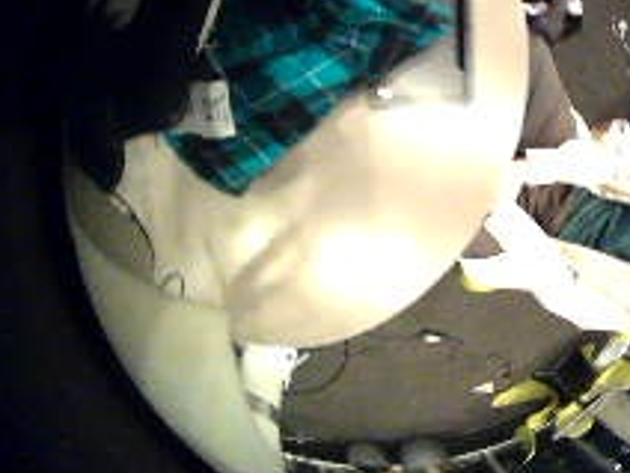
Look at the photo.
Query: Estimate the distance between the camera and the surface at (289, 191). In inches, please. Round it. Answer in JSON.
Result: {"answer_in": 12}
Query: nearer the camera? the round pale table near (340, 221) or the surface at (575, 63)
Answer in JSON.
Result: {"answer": "round pale table near (340, 221)"}
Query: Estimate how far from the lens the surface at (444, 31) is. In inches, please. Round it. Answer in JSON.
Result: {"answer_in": 6}
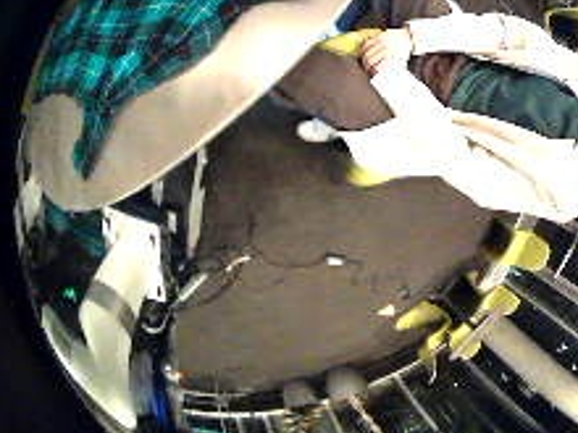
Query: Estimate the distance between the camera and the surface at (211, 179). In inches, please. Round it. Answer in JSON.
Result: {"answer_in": 40}
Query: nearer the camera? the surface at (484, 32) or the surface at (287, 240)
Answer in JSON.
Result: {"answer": "surface at (484, 32)"}
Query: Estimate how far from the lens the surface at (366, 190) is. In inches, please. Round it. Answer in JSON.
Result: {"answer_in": 44}
